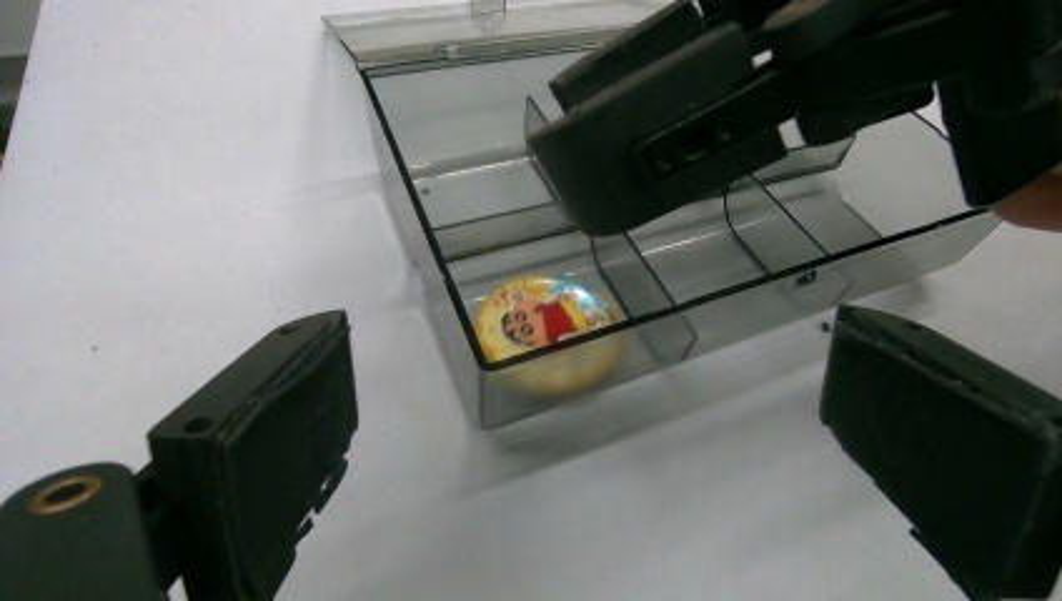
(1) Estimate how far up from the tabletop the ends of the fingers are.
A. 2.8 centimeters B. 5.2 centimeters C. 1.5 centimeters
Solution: B
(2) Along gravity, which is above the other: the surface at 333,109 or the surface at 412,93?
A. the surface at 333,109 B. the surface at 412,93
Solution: B
